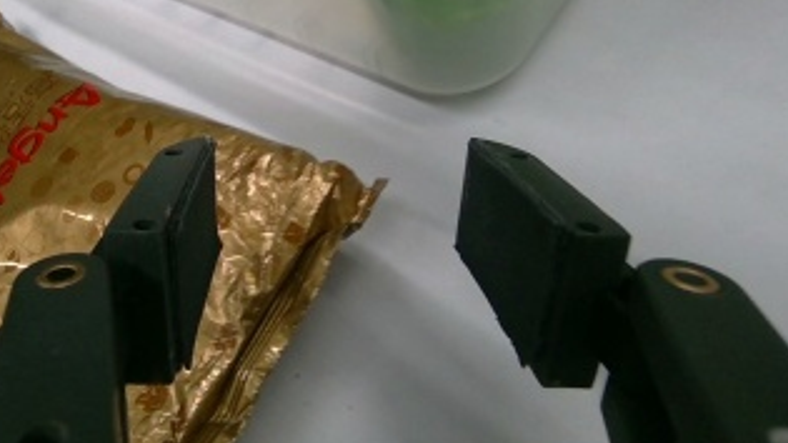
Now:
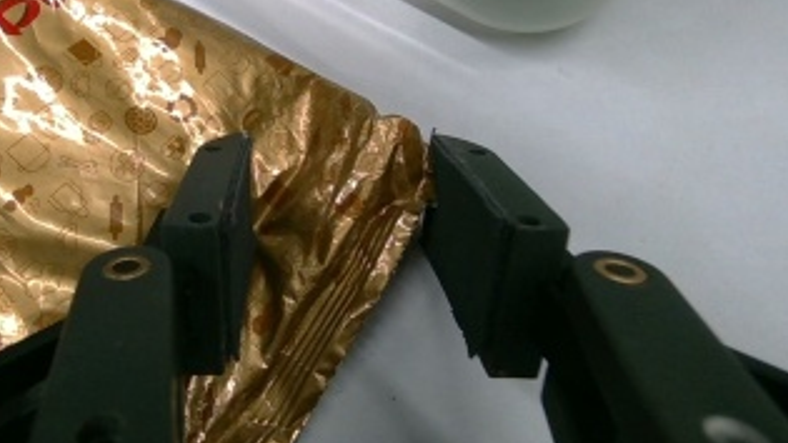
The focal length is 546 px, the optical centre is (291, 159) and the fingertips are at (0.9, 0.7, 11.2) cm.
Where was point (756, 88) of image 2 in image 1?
[674, 115]
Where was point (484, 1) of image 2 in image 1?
[419, 72]
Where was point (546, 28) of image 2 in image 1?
[476, 87]
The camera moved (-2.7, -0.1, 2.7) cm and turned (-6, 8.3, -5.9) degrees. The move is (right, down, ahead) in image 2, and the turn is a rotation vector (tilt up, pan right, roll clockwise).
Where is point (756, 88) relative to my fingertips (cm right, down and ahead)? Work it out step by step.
In image 1: (674, 115)
Lens distortion: small
Corrected for the turn = (674, 115) rotated by (6, -8.3, 5.9) degrees = (574, 96)
Parallax in x = 574 - 756 = -182 px
Pixels from centre = 574 - 291 = 283 px
Depth = (focal length * move right - pixels from centre * move ahead) / parallax = (546 * (-2.7) - 283 * 2.7) / (-182) = (-1474.2 - 764.1) / (-182) = -2238.3 / (-182) = 12.3 cm
Right of the camera = (x - centre x) * depth / focal length = (756 - 291) * 12.3 / 546 = 10.5 cm
Down from the camera = (y - centre y) * depth / focal length = (88 - 159) * 12.3 / 546 = -1.6 cm
Offset = (right, down, depth) - fingertips = (10.5, -1.6, 12.3) - (0.9, 0.7, 11.2) = (9.6, -2.3, 1.1) cm
Between the fingers? no
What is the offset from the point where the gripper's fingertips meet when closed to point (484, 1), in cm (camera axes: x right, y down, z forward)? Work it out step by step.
In image 1: (419, 72)
Lens distortion: small
Corrected for the turn = (419, 72) rotated by (6, -8.3, 5.9) degrees = (351, 25)
Parallax in x = 351 - 484 = -133 px
Pixels from centre = 351 - 291 = 60 px
Depth = (focal length * move right - pixels from centre * move ahead) / parallax = (546 * (-2.7) - 60 * 2.7) / (-133) = (-1474.2 - 162) / (-133) = -1636.2 / (-133) = 12.3 cm
Right of the camera = (x - centre x) * depth / focal length = (484 - 291) * 12.3 / 546 = 4.3 cm
Down from the camera = (y - centre y) * depth / focal length = (1 - 159) * 12.3 / 546 = -3.6 cm
Offset = (right, down, depth) - fingertips = (4.3, -3.6, 12.3) - (0.9, 0.7, 11.2) = (3.4, -4.3, 1.1) cm
Between the fingers? no
